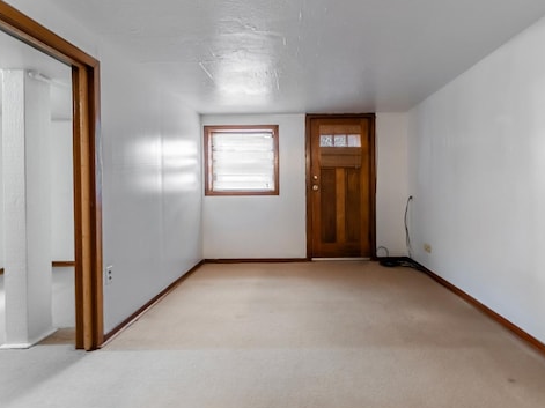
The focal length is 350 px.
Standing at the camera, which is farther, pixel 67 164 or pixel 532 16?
pixel 67 164

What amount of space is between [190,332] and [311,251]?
2.69 m

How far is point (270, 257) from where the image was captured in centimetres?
518

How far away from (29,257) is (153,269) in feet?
3.30

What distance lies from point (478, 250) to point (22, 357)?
3529mm

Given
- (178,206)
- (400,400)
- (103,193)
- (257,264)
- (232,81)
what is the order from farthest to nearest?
(257,264) → (178,206) → (232,81) → (103,193) → (400,400)

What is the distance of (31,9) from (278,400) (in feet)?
7.98

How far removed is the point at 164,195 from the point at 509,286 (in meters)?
3.22

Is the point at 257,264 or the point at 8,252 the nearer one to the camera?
the point at 8,252

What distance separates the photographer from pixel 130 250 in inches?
117

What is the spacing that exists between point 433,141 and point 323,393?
3.21m

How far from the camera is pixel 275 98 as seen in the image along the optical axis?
13.5 feet

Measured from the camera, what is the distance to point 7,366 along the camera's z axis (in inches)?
90.7

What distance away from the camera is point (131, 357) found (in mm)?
2349

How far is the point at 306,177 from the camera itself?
5070 millimetres

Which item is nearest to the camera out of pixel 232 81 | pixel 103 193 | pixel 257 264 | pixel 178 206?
pixel 103 193

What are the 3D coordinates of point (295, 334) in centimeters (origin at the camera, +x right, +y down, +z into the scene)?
(18, 96, 260)

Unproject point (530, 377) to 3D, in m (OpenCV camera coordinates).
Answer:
(1.46, 0.98, 1.90)

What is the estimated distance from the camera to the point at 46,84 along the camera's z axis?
9.39ft

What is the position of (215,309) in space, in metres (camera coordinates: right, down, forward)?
(-0.50, 0.95, 3.23)

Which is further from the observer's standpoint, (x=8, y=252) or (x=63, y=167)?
(x=63, y=167)

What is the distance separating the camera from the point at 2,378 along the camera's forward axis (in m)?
2.17

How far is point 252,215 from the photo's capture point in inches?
203
